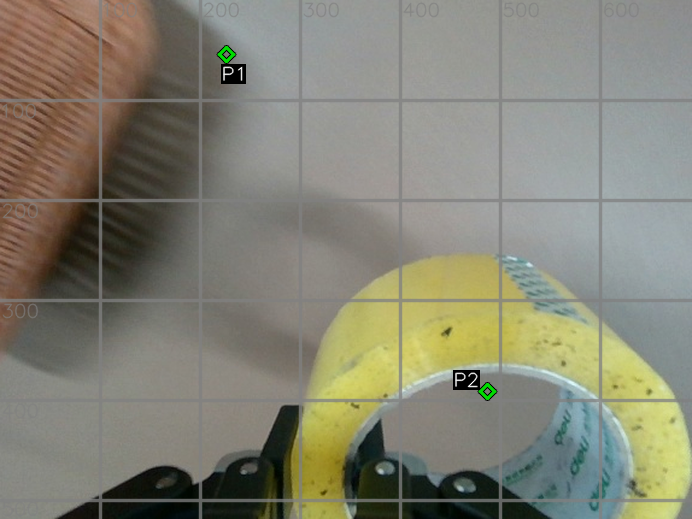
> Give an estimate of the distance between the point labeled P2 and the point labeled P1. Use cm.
26.2 cm.
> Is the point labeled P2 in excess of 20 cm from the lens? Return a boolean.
True
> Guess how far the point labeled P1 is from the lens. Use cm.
26.9 cm.
